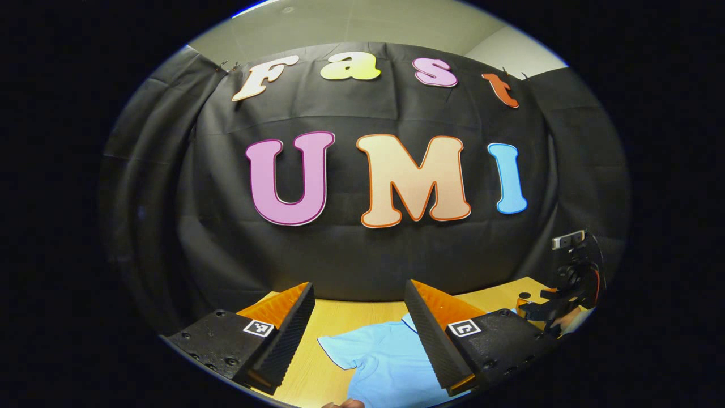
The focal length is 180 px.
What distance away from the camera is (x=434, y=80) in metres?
0.520

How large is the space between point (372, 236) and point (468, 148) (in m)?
0.437

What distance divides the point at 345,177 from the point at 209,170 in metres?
0.570

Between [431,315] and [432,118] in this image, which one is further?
[432,118]

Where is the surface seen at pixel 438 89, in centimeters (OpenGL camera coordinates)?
(29.0, 50.1, -50.5)

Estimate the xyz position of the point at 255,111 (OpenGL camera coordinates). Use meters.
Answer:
(-0.429, 0.433, -0.538)

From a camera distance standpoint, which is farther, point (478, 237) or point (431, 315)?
point (478, 237)

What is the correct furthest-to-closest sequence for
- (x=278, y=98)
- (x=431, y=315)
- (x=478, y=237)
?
(x=278, y=98) → (x=478, y=237) → (x=431, y=315)

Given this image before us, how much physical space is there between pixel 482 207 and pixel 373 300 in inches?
19.28

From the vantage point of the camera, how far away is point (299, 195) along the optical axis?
1.686 ft

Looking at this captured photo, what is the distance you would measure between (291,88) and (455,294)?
1067 millimetres

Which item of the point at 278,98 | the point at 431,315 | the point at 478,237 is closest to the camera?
the point at 431,315

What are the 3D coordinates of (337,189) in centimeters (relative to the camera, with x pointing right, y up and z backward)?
(-6.8, 5.4, -50.3)

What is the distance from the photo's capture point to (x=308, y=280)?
534mm

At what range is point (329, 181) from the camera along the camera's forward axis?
0.505 m

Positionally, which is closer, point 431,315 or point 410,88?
point 431,315

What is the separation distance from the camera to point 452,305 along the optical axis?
90 millimetres

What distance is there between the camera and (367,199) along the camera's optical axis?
49.8 centimetres

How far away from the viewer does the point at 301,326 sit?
0.294 ft

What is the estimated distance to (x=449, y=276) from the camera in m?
0.494

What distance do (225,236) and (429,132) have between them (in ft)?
2.682

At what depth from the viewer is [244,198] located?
52.1cm

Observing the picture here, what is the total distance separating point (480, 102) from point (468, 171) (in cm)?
36.0
